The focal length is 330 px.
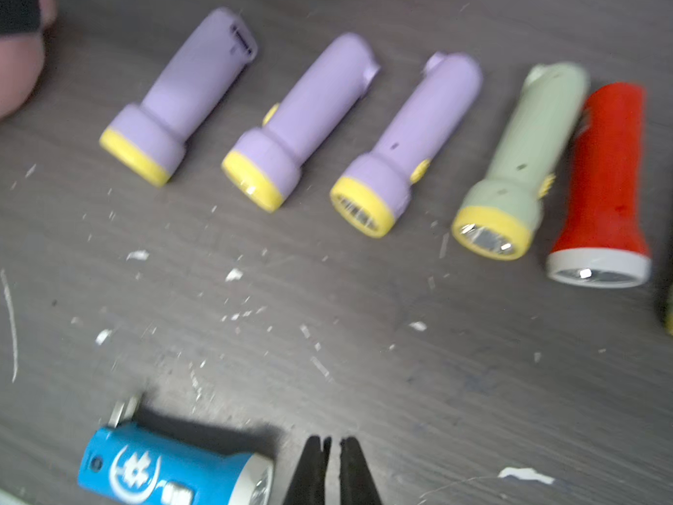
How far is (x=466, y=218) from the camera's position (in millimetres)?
197

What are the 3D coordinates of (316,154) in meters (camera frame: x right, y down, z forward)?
(-0.015, -0.068, 0.248)

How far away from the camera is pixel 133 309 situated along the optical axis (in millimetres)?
243

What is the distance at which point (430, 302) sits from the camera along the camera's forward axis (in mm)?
226

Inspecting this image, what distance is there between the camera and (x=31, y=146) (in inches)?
10.57

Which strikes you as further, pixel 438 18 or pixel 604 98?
pixel 438 18

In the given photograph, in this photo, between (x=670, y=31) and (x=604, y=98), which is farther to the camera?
(x=670, y=31)

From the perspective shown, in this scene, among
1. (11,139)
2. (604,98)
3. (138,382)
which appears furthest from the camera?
(11,139)

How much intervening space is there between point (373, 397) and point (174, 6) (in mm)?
325

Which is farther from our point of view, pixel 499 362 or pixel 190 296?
pixel 190 296

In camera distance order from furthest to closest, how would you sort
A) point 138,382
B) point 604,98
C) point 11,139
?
1. point 11,139
2. point 138,382
3. point 604,98

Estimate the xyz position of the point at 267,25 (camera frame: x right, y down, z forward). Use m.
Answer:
(-0.055, -0.167, 0.266)

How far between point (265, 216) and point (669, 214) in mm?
279

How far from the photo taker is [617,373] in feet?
0.688

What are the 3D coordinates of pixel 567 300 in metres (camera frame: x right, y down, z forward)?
(0.156, 0.030, 0.219)

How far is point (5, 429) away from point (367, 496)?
1.026 feet

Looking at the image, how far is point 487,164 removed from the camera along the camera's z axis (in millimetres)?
236

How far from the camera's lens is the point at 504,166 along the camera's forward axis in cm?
19.8

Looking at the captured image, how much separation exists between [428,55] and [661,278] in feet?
0.708

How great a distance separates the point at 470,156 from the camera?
0.781 ft

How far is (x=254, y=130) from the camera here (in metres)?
0.215

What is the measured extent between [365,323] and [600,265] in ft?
0.461

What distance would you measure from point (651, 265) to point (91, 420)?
0.403 m
